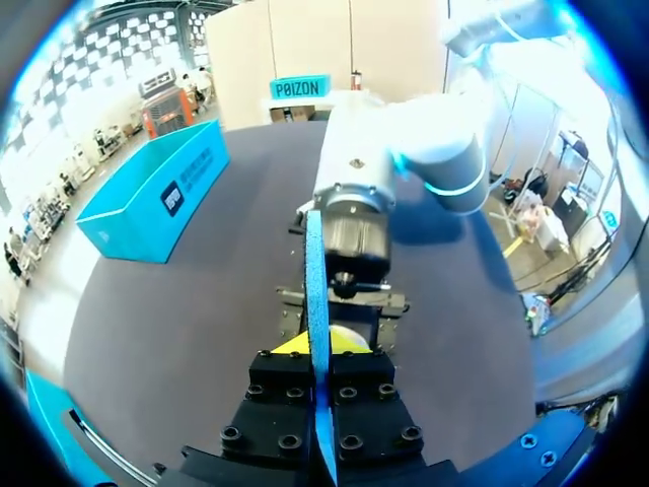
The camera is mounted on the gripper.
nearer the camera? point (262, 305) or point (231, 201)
The closer one is point (262, 305).
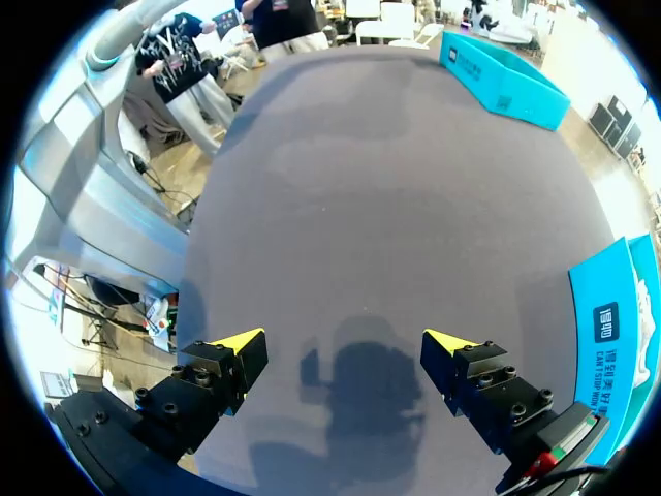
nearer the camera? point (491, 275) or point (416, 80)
The closer one is point (491, 275).
